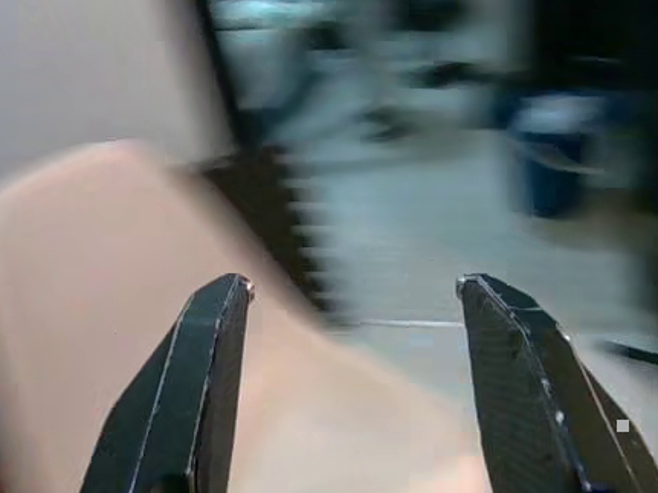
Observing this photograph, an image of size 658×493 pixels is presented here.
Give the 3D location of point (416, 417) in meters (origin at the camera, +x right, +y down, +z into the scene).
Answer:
(0.109, 0.213, 0.797)

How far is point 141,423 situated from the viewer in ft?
0.25

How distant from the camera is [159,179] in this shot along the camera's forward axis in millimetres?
794

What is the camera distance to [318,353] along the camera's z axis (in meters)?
0.86

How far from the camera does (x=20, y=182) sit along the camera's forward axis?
2.300ft

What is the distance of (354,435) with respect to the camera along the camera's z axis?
0.80 metres

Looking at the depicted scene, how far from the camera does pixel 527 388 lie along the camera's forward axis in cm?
8.5

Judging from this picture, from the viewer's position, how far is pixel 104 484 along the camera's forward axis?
0.07 metres

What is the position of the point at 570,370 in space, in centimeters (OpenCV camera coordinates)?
(3.2, 1.6, 8.3)

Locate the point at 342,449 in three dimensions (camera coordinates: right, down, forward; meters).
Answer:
(0.017, 0.249, 0.786)

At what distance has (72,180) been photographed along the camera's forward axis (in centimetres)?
73.6

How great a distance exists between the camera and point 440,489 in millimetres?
742
